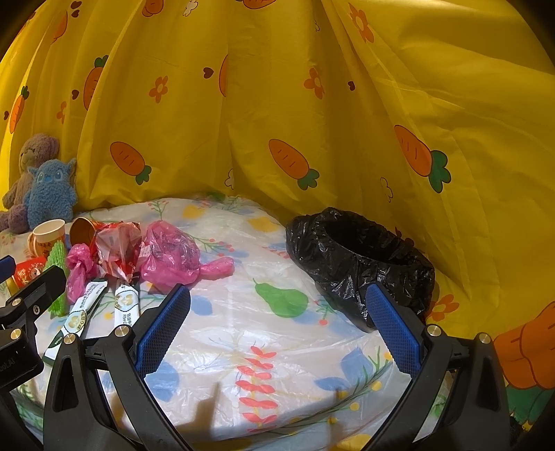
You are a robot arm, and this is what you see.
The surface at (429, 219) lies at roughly 314 mm from the camera.
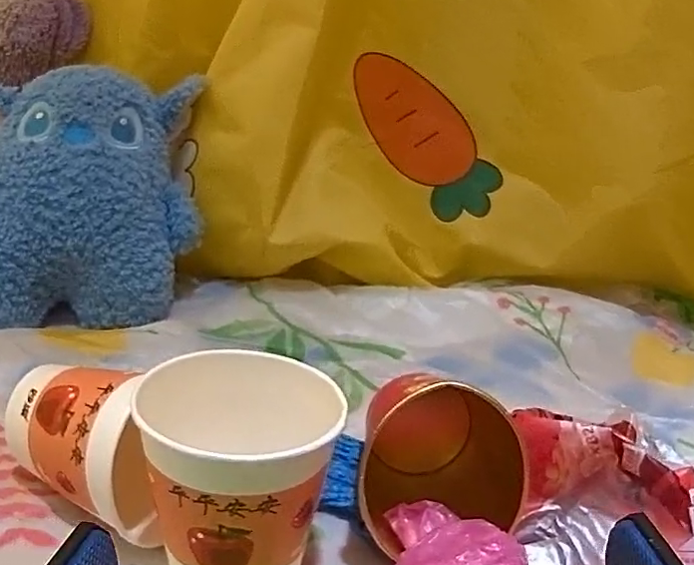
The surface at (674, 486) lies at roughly 203 mm from the camera.
